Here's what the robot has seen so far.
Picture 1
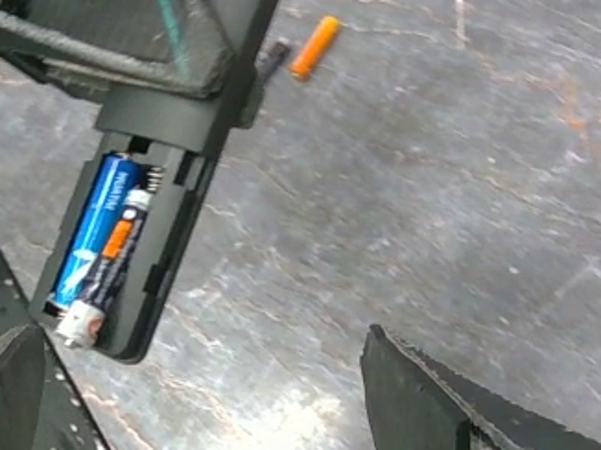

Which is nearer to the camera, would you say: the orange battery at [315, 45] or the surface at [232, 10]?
the surface at [232, 10]

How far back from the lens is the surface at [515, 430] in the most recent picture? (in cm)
9.4 cm

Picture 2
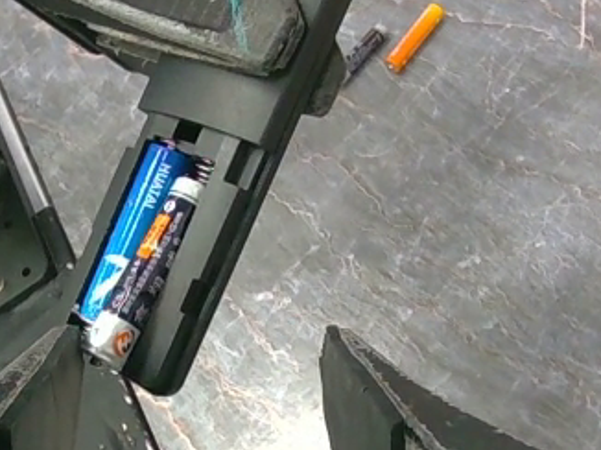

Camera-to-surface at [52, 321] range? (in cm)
40.4 cm

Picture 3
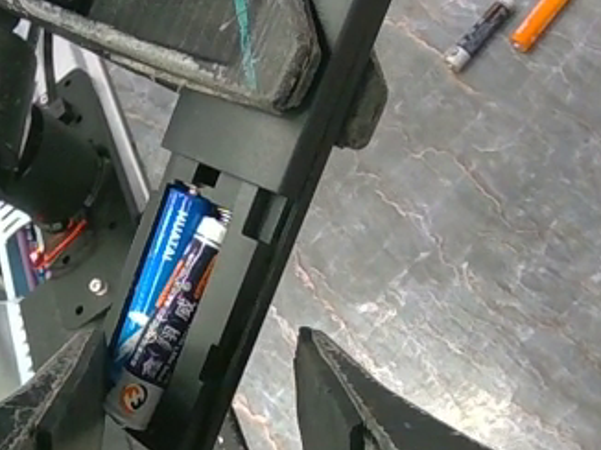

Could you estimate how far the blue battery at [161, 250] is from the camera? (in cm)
14.1 cm

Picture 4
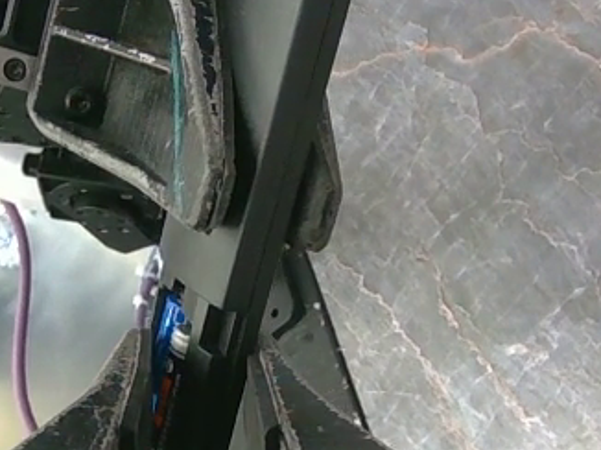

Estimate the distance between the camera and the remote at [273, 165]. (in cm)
12.0 cm

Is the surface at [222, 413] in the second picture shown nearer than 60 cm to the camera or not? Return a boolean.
true

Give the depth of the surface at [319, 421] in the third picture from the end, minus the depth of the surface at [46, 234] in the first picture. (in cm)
-9.6 cm

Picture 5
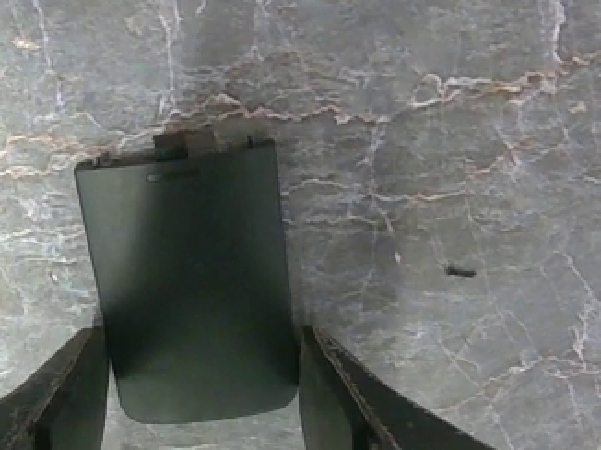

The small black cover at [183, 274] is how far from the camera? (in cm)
13.7 cm

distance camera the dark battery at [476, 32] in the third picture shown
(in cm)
37.5 cm

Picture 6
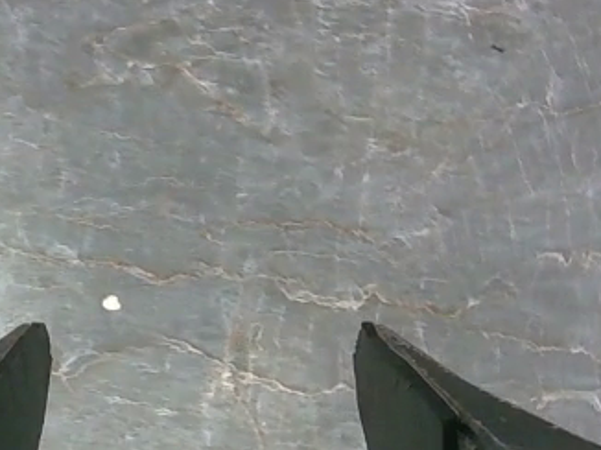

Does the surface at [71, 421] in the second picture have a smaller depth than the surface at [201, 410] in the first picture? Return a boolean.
true

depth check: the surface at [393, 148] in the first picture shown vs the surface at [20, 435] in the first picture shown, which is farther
the surface at [393, 148] in the first picture shown

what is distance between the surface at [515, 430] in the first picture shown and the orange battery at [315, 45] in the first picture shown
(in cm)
37.5 cm

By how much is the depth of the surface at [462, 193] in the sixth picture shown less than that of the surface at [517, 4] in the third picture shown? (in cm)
5.2 cm

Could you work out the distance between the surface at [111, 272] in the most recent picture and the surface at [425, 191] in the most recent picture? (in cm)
14.1 cm

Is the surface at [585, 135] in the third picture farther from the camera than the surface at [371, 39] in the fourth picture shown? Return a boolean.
false

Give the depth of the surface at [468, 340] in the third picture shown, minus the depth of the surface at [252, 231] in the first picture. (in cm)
-8.3 cm

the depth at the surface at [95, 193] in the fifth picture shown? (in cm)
13.3 cm

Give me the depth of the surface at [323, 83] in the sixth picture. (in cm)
31.9 cm

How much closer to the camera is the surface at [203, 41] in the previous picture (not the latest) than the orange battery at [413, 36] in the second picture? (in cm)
27.9 cm

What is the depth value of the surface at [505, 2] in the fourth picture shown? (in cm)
40.5 cm

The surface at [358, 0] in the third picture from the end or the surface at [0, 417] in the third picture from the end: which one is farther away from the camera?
the surface at [0, 417] in the third picture from the end

